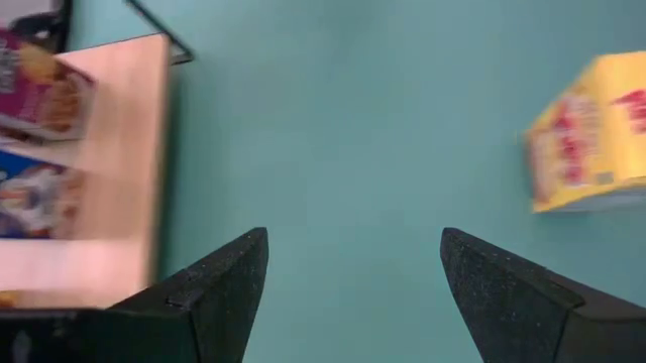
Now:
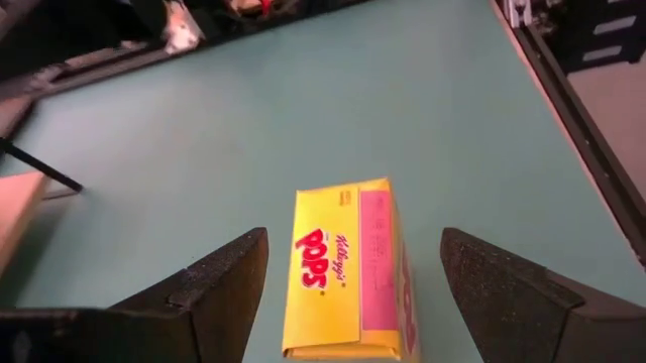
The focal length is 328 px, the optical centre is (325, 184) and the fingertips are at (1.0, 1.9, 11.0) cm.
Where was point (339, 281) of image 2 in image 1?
out of view
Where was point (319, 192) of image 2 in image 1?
[632, 54]
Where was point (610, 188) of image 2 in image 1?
out of view
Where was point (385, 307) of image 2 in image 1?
out of view
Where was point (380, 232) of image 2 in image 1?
out of view
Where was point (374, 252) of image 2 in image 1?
out of view
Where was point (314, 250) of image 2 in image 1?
[643, 104]
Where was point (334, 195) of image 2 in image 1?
out of view
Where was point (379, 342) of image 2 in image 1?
out of view
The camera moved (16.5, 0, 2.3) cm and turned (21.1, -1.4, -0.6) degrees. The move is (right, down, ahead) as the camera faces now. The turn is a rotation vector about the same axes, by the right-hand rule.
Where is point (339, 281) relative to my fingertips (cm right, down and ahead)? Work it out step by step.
Match in image 1: out of view, so can't triangulate
Depth by eye ≈ 12.1 cm
Right of the camera = (x − centre x) × depth ÷ focal length = (339 − 325) × 12.1 ÷ 328 = 0.5 cm
Down from the camera = (y − centre y) × depth ÷ focal length = (281 − 184) × 12.1 ÷ 328 = 3.6 cm
From the fingertips = (right, down, depth) − fingertips = (0.5, 3.6, 12.1) − (1.0, 1.9, 11.0) = (-0.5, 1.7, 1.1) cm
Would the fingertips close on that exact spot? no
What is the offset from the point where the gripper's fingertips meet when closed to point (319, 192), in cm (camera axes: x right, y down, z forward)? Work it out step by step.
Match in image 1: (632, 54)
Lens distortion: small
Corrected for the turn = (632, 54) rotated by (-21.1, 1.4, 0.6) degrees = (626, 183)
Shift in x = 626 − 319 = 307 px
Pixels from centre = 626 − 325 = 301 px
Depth = (focal length × move right − pixels from centre × move ahead) ÷ shift = (328 × 16.5 − 301 × 2.3) ÷ 307 = (5412 − 692.3) ÷ 307 = 4719.7 ÷ 307 = 15.4 cm
Right of the camera = (x − centre x) × depth ÷ focal length = (319 − 325) × 15.4 ÷ 328 = -0.3 cm
Down from the camera = (y − centre y) × depth ÷ focal length = (192 − 184) × 15.4 ÷ 328 = 0.4 cm
From the fingertips = (right, down, depth) − fingertips = (-0.3, 0.4, 15.4) − (1.0, 1.9, 11.0) = (-1.3, -1.5, 4.4) cm
Would the fingertips close on that exact spot? no
